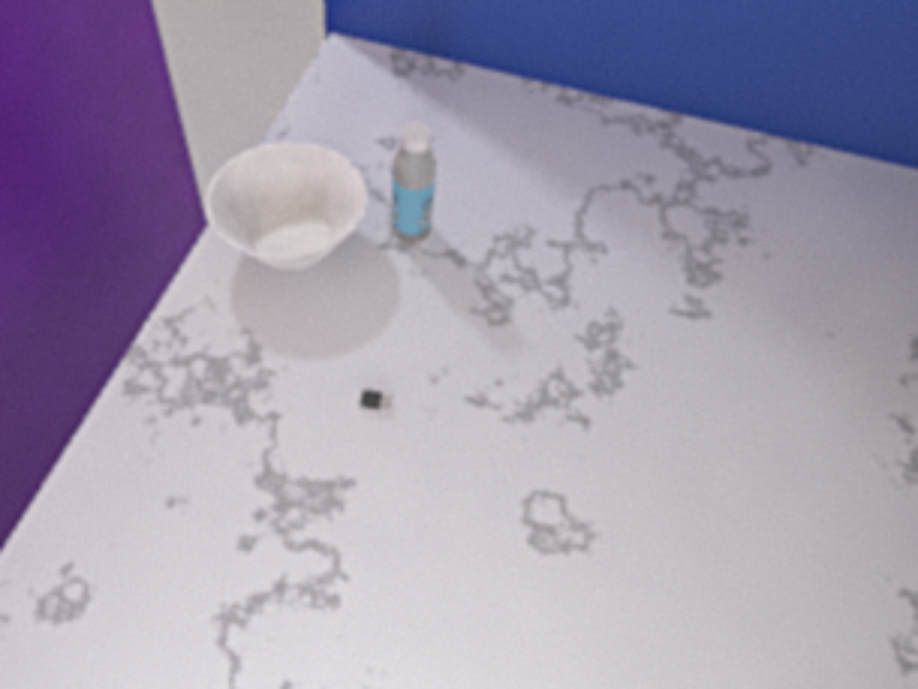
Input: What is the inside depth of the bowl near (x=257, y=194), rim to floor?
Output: Around 63 mm.
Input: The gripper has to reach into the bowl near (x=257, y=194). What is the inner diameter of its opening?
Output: Around 152 mm.
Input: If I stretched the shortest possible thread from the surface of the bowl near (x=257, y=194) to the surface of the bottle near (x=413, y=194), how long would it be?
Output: Around 27 mm.
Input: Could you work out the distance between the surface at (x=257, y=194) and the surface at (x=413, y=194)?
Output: Around 175 mm.
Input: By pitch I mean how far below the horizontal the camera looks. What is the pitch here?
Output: Around 57 degrees.
